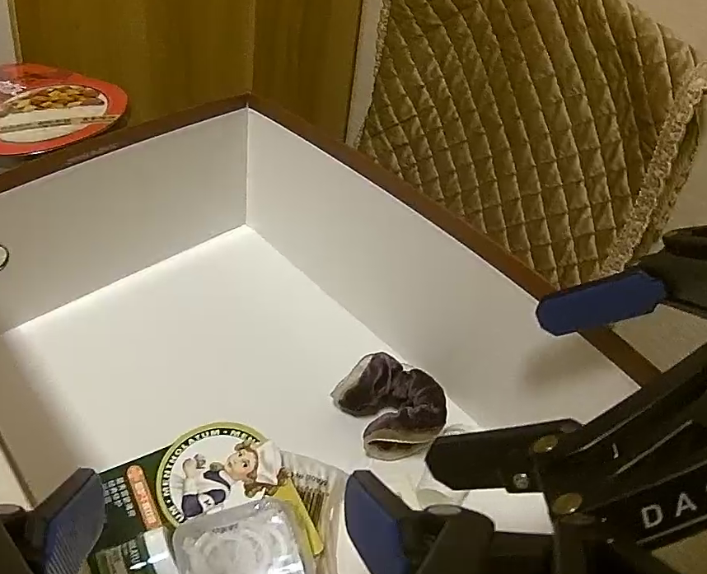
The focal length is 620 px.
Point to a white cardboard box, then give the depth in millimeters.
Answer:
(116, 203), 375 millimeters

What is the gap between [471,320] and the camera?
0.340 metres

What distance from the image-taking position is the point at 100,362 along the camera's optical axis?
35.8 cm

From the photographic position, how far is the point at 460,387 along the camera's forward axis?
0.369 m

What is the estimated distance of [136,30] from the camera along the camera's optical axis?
1.959ft

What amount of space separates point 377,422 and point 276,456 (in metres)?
0.059

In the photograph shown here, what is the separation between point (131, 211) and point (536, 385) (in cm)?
27.5

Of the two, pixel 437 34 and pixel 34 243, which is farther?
pixel 437 34

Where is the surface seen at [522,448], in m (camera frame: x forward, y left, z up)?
(0.164, -0.048, -0.044)

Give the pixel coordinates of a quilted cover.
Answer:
(528, 137)

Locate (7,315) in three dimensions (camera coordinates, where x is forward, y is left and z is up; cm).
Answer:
(35.4, 22.3, -1.6)

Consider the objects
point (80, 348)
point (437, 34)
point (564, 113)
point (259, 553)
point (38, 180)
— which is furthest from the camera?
point (437, 34)

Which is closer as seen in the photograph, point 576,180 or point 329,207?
point 329,207

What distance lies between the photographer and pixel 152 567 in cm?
23.8

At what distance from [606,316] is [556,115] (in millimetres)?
467

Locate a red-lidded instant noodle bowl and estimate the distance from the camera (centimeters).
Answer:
[25, 109], 41.0 centimeters

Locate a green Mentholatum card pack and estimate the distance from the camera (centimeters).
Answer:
(215, 467), 30.0 centimeters

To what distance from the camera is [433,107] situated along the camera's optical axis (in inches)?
29.65

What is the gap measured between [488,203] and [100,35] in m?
0.479

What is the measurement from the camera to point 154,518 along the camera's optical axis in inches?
11.02

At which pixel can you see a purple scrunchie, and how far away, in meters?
[396, 409], 0.341 meters

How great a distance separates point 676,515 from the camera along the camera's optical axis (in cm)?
11.5
